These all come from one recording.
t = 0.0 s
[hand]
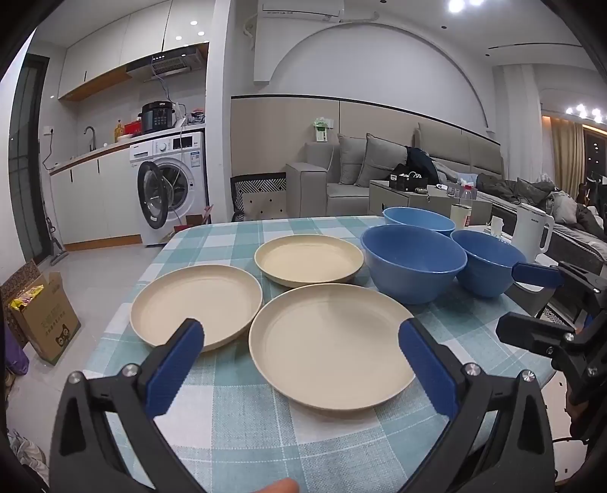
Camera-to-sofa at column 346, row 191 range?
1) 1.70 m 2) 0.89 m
1

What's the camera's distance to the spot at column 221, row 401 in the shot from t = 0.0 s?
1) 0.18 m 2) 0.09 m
1

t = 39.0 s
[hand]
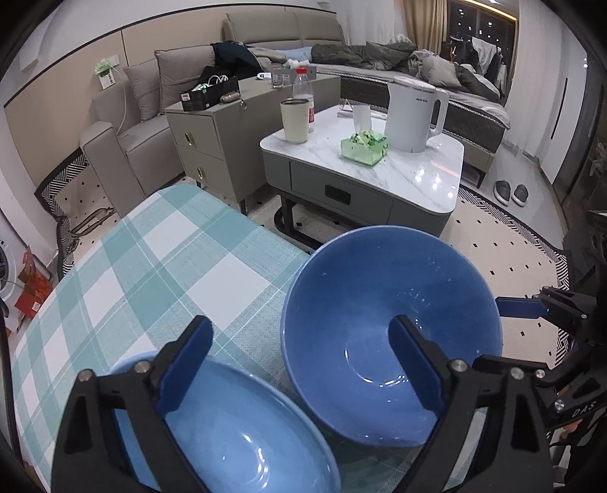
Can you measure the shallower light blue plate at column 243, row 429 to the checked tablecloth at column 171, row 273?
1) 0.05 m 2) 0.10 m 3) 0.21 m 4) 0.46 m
3

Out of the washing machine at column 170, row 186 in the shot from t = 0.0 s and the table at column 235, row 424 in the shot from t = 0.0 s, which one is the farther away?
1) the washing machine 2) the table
1

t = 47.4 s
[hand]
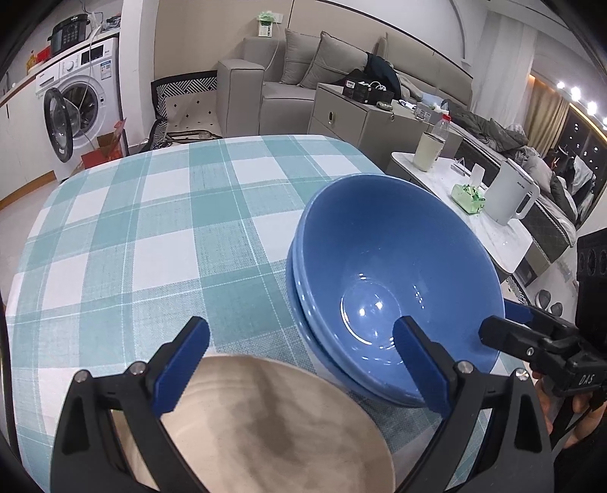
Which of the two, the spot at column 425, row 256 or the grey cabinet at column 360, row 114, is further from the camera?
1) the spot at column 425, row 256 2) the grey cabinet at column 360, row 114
2

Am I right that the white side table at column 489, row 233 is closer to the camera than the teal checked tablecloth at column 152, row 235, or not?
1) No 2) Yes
1

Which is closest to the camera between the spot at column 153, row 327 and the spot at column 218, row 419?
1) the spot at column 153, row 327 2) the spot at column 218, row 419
2

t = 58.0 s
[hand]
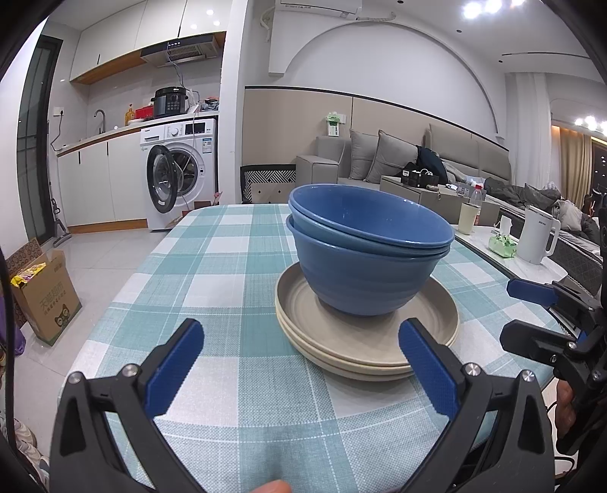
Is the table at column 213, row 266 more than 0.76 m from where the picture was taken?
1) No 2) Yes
1

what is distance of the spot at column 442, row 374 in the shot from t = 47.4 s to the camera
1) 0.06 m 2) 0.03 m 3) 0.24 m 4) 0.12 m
1

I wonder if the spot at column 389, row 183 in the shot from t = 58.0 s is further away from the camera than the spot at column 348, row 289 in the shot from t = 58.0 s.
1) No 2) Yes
2

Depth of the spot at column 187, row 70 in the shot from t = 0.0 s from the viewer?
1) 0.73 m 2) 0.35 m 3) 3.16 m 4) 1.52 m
4

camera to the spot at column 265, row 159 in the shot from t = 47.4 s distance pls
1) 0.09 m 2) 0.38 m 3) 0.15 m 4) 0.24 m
2

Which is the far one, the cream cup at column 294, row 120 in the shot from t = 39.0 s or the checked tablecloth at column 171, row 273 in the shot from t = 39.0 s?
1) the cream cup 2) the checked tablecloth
1

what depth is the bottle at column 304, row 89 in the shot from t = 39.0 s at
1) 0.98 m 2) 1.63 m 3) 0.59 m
3

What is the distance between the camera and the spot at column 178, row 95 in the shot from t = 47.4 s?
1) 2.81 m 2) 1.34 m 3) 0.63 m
2

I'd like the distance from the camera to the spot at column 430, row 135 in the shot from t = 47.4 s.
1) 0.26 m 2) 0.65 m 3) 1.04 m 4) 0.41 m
2

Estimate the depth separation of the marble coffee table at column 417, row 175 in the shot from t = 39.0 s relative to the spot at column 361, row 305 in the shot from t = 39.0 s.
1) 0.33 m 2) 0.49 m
1

